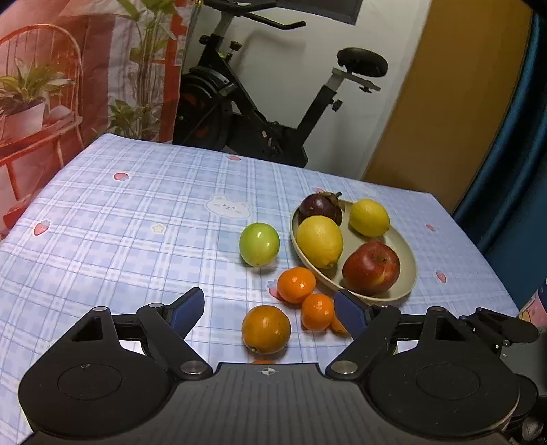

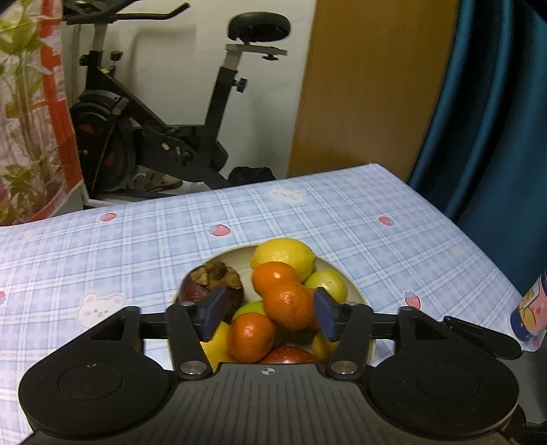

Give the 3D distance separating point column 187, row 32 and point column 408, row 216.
About 112.1 centimetres
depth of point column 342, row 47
About 40.3 centimetres
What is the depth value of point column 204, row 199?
About 39.1 centimetres
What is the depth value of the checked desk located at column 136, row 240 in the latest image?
About 30.8 centimetres
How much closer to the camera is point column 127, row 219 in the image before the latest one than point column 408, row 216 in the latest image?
12.4 centimetres
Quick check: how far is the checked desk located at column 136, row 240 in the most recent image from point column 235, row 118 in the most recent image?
About 97.1 centimetres
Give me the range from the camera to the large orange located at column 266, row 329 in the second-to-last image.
About 19.5 centimetres
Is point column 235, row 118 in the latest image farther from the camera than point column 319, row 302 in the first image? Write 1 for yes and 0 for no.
1
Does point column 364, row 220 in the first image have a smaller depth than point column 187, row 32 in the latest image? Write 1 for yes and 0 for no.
1
